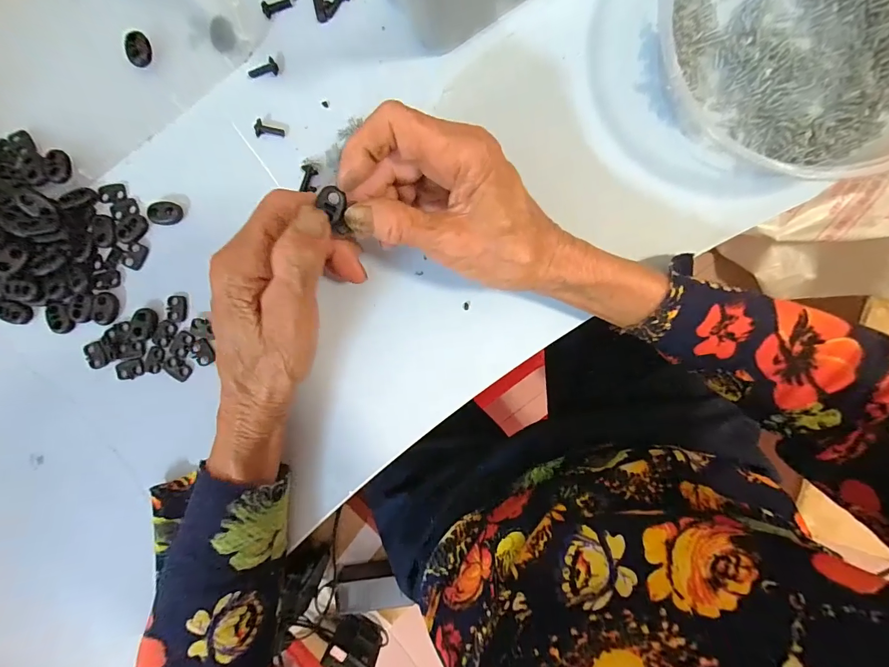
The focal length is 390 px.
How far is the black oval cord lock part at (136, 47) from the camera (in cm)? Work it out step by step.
Opposite edges: (138, 30), (138, 67)
Real span ≈ 2.4 cm
Apparent span = 67 − 30 = 37 px
Depth = focal length × real span ÷ apparent span = 390 × 2.4 ÷ 37 = 25.3 cm
